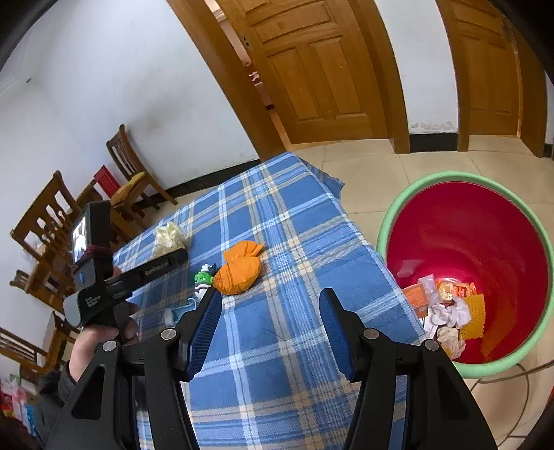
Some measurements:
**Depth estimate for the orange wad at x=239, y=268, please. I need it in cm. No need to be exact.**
Approximately 20cm

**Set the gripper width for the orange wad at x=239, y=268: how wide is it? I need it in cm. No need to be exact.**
Approximately 4cm

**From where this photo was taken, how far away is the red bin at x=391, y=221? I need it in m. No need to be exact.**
Approximately 0.22m

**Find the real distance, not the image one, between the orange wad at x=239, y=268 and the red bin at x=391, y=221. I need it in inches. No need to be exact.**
Approximately 7in

